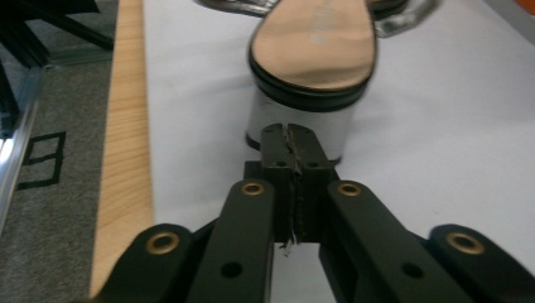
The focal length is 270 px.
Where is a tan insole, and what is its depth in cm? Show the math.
Position in the image: (313, 47)
Opposite edges: (251, 45), (374, 45)
Apparent span = 374 − 251 = 123 px
Physical span ≈ 5.0 cm
Depth = focal length × physical span ÷ apparent span = 270 × 5.0 ÷ 123 = 11.0 cm
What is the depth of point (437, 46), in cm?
19.0
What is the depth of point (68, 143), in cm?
90.3
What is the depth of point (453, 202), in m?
0.131
